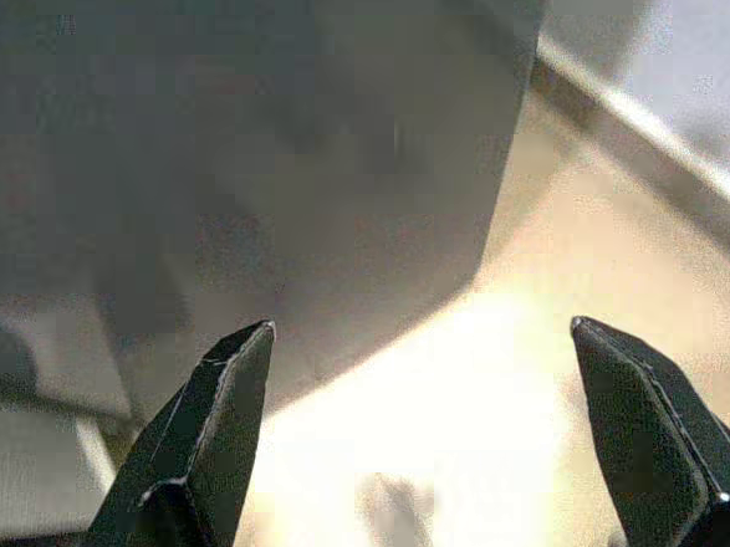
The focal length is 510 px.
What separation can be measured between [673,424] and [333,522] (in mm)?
714

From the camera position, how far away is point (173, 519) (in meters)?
0.069

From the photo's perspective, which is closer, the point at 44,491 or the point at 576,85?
the point at 44,491

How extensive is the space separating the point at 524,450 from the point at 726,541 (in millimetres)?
697

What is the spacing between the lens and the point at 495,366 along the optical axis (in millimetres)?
757

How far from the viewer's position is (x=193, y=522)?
0.231 ft

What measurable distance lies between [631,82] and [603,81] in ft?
0.151

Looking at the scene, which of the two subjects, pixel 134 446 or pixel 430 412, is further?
pixel 430 412

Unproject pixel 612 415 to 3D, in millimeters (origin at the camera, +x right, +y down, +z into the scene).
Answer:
(45, 26, 93)

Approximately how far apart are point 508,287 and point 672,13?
1.407 feet

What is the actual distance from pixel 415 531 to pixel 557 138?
0.700 metres

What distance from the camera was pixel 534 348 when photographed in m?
0.759

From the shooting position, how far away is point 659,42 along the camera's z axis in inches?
27.33

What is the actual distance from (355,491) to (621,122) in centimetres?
70.9

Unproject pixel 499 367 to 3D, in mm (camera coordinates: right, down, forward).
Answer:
(200, 140, 756)

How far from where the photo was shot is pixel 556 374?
2.519 feet

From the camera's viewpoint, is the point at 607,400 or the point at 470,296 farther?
the point at 470,296

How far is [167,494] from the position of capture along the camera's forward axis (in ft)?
0.218

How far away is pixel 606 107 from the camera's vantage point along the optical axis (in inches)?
32.26

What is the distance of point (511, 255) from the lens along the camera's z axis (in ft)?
2.756

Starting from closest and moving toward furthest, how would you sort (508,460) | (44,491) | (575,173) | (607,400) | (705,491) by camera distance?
(705,491) → (607,400) → (44,491) → (508,460) → (575,173)

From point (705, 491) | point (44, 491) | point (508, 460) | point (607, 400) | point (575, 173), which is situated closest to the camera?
point (705, 491)

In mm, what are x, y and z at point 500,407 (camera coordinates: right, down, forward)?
(199, 197, 744)
